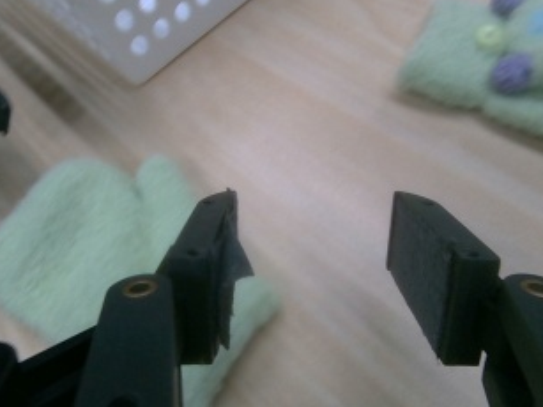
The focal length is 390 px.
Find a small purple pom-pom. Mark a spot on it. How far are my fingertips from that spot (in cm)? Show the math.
Where the fingertips would meet: pixel (309, 217), depth ≈ 11.2 cm
Small purple pom-pom: pixel (512, 71), depth ≈ 15.4 cm
Ahead = object depth - fingertip depth = 15.4 - 11.2 = 4.2 cm
Right of the fingertips ≈ 8.5 cm
Down from the fingertips ≈ -5.6 cm
Straight-line distance = √(ahead² + right² + down²) = √(4.2² + 8.5² + (-5.6)²) = 11.0 cm
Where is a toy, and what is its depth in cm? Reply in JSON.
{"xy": [531, 59], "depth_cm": 15.1}
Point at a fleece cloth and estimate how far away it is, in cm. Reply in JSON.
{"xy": [87, 234], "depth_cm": 14.9}
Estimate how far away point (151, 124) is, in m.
0.202
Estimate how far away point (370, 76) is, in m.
0.188
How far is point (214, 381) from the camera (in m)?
0.132
